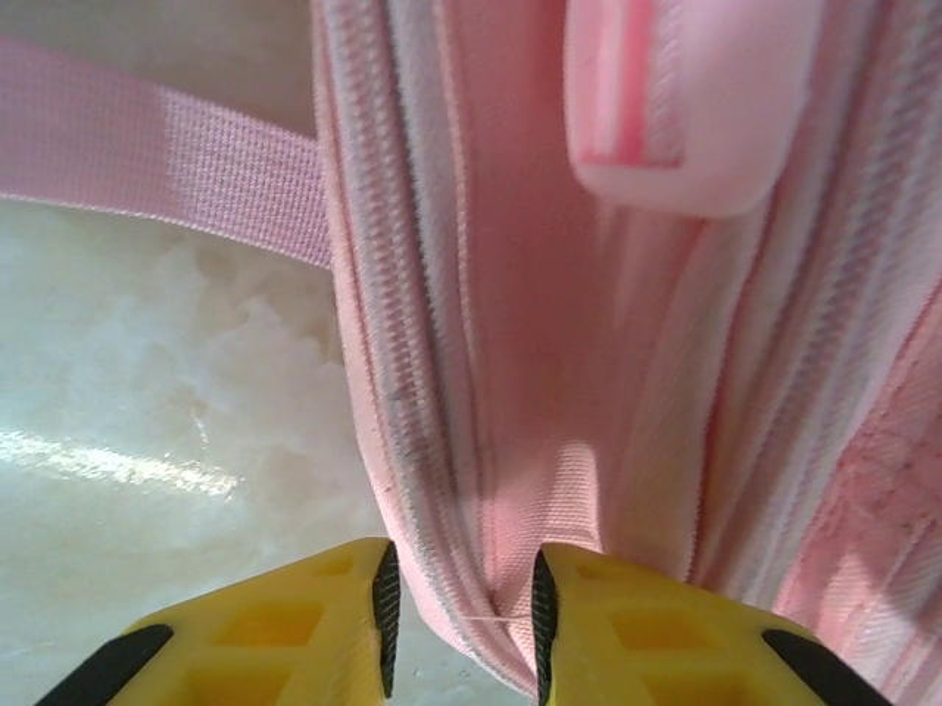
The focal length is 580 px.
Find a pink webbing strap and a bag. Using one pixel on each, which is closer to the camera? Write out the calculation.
Pink webbing strap: at (99, 138), depth ≈ 11.0 cm
Bag: at (698, 397), depth ≈ 7.6 cm
Compare the depths: 7.6 < 11.0
Closer: bag
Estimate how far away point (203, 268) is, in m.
0.132
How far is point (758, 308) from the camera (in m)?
0.071
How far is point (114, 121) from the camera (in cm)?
11.0
